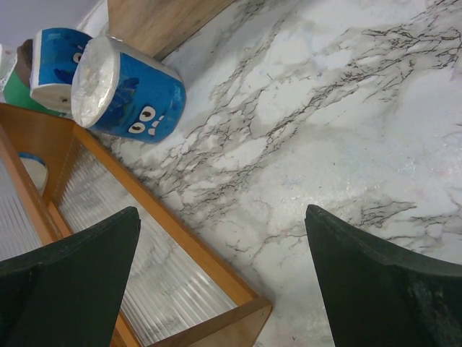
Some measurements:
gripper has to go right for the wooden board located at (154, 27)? No
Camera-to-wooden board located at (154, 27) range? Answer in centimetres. About 42.3 cm
